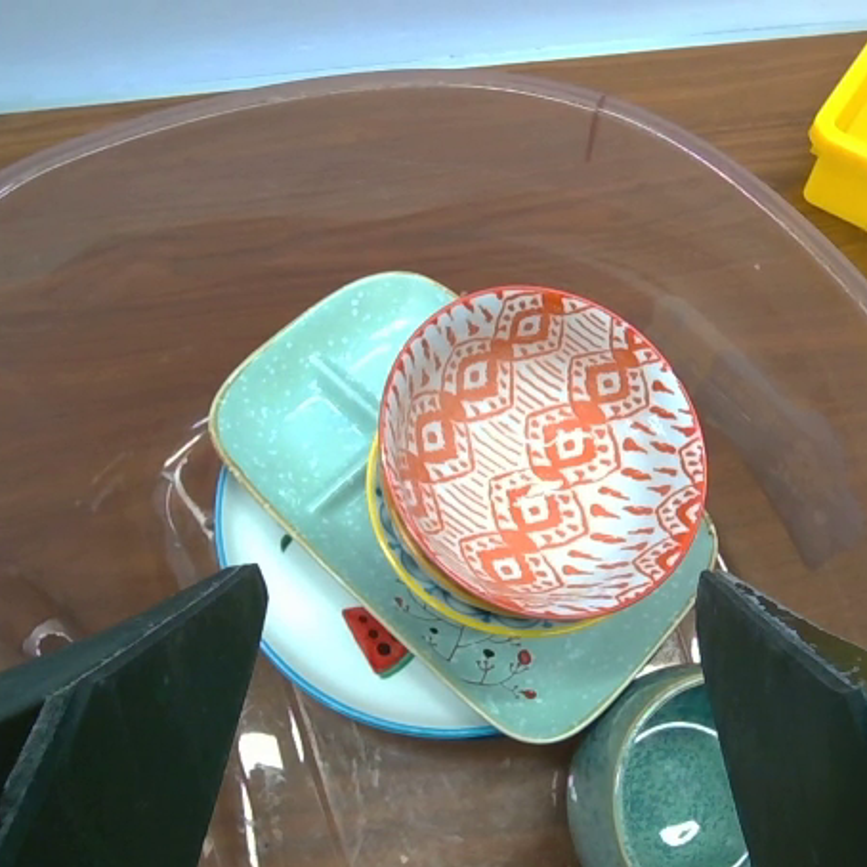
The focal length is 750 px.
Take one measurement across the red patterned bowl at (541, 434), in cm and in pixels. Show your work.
Real size ≈ 11.4 cm
Edges: (382, 453), (703, 453)
Size in the image = 703 − 382 = 321 px
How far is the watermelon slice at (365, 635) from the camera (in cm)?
31.5
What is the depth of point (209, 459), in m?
0.401
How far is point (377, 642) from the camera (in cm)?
31.0
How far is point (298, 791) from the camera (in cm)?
33.3
